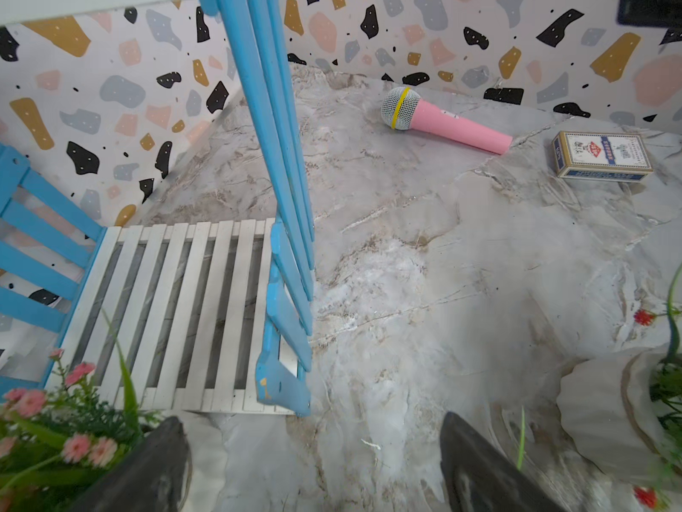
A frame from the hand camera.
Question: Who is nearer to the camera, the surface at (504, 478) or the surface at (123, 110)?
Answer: surface at (504, 478)

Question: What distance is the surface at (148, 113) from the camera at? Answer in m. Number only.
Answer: 0.411

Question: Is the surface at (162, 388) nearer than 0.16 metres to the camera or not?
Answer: nope

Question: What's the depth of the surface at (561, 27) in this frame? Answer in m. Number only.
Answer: 0.430

